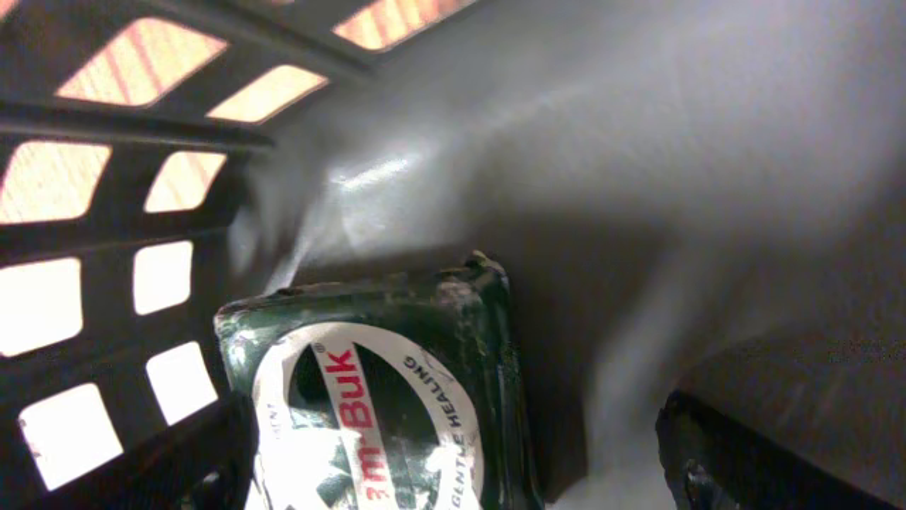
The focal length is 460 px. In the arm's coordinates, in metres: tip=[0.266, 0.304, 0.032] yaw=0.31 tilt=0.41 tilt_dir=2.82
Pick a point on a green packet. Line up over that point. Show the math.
Green packet: pixel (373, 361)
Where the gripper would land: (451, 418)
Gap right in the image ~ -0.016 m
Gap up in the image ~ 0.012 m
Image right, in the arm's axes = (cos(yaw), sin(yaw)) = (cos(0.31), sin(0.31)) = (0.952, 0.305)
Image up, in the arm's axes = (-sin(yaw), cos(yaw)) = (-0.305, 0.952)
Move = gap right * image right + gap up * image up = -0.016 * (0.952, 0.305) + 0.012 * (-0.305, 0.952) = (-0.019, 0.007) m
Goal = tip + move = (0.266, 0.304) + (-0.019, 0.007) = (0.247, 0.311) m
Length of the move = sqrt((-0.019)**2 + 0.007**2) = 0.02025 m
Lined up before moving (within 0.02 m)? 0.02025 >= 0.02, so no
